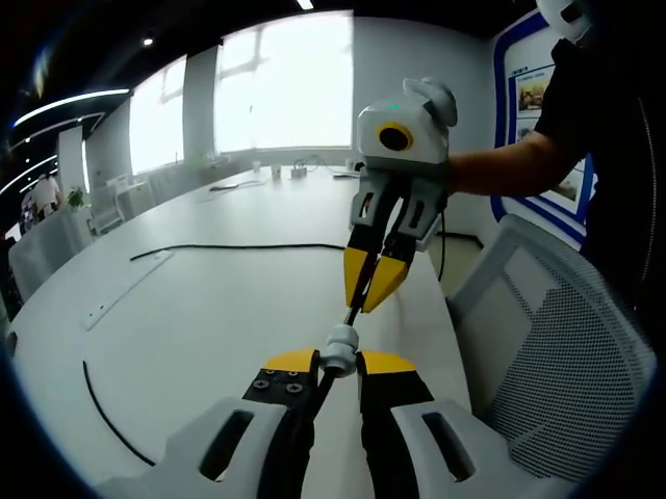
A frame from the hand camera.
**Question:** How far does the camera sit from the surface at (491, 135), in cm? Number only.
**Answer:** 168.1

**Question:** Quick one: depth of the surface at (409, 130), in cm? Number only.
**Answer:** 14.0

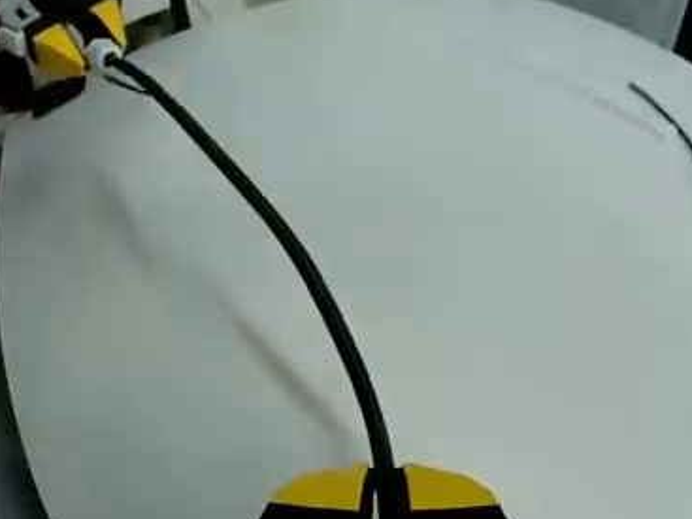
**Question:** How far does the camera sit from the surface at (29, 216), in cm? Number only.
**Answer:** 27.1

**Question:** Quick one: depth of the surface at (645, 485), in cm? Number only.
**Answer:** 11.7

